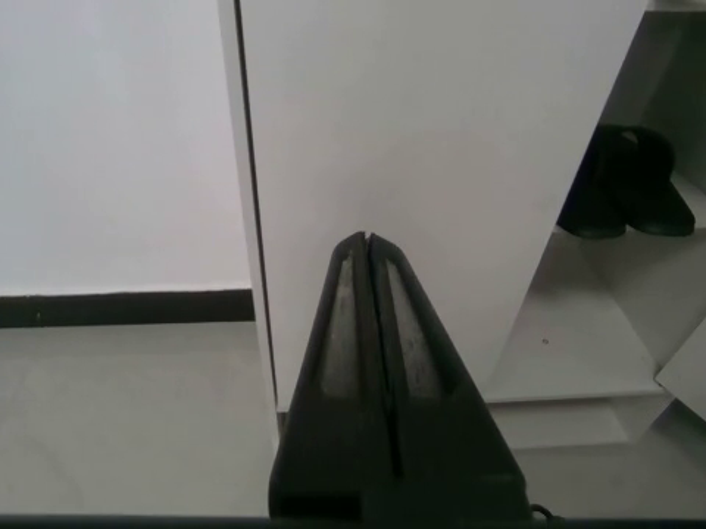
Could you check which is nearer to the camera, the point at (87, 291) or the point at (321, 59)? Use a full sentence.
=> In the comparison between the point at (87, 291) and the point at (321, 59), the closer to the camera is the point at (321, 59).
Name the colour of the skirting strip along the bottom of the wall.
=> Black.
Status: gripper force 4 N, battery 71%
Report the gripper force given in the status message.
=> 4 N
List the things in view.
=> A gripper, a white cabinet, dark footwear on a shelf, a wall, a skirting board and the floor.
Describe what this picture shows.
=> A closed black gripper points toward a white cabinet with an open compartment holding dark footwear, beside a white wall and a pale grey floor.
